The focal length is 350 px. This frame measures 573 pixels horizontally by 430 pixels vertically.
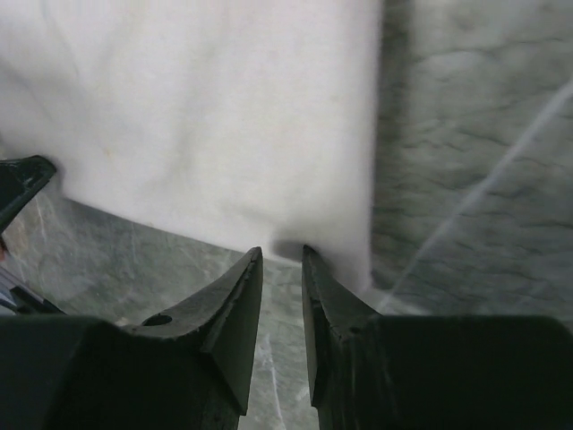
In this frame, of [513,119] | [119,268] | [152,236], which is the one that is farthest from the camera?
[119,268]

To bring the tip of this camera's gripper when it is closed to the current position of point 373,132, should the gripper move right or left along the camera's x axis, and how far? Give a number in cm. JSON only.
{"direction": "right", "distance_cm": 3.2}

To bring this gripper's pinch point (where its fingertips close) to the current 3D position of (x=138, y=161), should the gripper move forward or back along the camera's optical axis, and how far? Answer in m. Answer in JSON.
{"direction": "forward", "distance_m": 0.027}

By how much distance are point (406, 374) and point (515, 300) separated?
0.107 m

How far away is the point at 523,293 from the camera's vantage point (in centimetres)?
11.3

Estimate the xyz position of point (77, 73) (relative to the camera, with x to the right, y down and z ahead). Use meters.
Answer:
(-0.107, -0.069, 0.172)

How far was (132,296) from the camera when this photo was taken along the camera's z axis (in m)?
0.284

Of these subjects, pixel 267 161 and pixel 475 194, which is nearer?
pixel 475 194

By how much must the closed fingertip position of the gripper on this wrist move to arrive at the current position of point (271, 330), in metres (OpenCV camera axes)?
(-0.007, 0.047, 0.048)

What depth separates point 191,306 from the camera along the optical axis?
0.086 m

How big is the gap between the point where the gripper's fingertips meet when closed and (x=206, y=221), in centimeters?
4.6

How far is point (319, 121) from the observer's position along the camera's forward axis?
12.3cm

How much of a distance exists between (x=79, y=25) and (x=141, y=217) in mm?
97

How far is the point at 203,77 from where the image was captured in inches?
5.24

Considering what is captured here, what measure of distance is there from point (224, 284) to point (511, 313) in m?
0.097

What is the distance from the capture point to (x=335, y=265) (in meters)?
0.148

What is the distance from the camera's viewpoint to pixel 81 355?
0.112 feet

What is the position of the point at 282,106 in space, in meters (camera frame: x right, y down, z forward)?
(-0.004, -0.038, 0.126)

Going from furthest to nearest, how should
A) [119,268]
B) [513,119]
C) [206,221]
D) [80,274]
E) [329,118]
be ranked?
[80,274], [119,268], [206,221], [329,118], [513,119]

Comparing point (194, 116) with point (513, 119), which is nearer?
point (513, 119)

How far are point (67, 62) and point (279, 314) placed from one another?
0.167m

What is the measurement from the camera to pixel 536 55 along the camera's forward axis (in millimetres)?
87

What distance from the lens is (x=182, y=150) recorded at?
15.6 cm

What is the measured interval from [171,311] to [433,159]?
89mm

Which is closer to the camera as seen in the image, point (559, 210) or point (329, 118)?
point (559, 210)

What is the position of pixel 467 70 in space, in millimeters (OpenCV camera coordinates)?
(48, -40, 96)

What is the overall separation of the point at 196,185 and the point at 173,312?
0.089 meters
